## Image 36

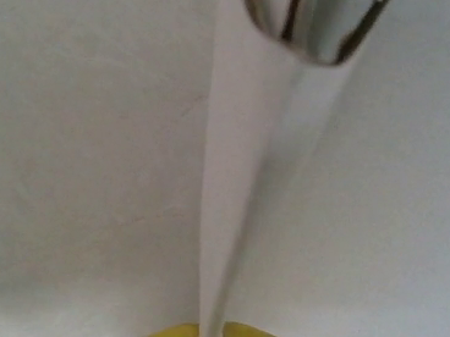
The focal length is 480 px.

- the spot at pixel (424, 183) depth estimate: 5.6 inches
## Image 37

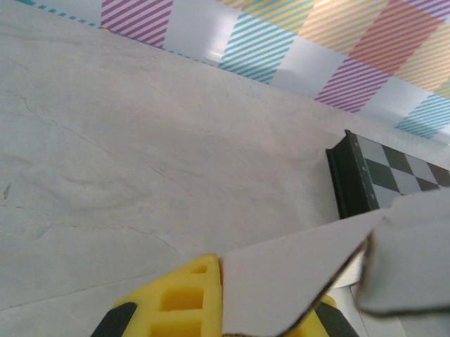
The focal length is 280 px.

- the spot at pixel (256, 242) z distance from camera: 10.1 inches
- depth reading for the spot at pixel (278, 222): 11.0 inches
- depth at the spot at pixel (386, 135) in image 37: 18.7 inches
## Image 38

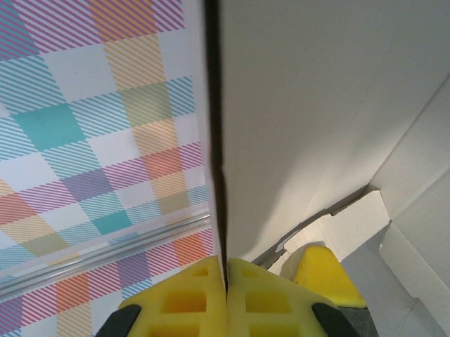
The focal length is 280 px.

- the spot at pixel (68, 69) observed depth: 17.2 inches
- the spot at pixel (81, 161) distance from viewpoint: 22.6 inches
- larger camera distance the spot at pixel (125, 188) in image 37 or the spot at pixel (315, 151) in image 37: the spot at pixel (315, 151) in image 37
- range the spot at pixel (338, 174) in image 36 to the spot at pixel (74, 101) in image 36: 2.8 inches
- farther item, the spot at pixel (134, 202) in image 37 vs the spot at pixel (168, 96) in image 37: the spot at pixel (168, 96) in image 37
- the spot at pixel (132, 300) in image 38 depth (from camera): 2.6 inches
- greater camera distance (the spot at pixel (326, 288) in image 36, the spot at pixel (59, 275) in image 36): the spot at pixel (326, 288) in image 36
